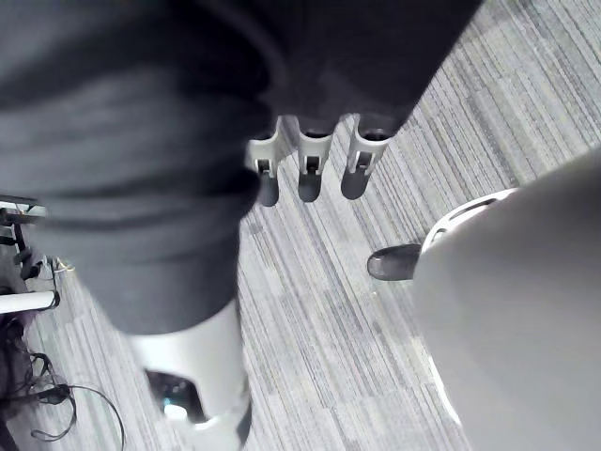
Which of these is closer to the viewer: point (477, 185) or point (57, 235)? point (57, 235)
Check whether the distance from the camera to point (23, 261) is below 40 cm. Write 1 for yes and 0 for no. 0
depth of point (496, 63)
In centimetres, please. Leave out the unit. 55.2
